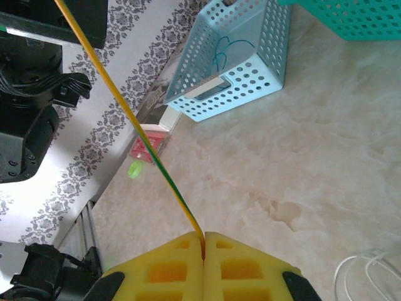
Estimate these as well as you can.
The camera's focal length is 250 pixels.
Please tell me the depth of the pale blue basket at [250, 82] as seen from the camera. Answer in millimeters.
About 364 mm.
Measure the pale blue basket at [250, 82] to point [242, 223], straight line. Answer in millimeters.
About 203 mm.
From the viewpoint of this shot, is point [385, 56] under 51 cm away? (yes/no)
Yes.
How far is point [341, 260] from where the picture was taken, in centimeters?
About 20.9 cm.
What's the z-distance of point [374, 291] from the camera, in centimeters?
About 18.5 cm.
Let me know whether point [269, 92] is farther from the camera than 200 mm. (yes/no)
Yes.
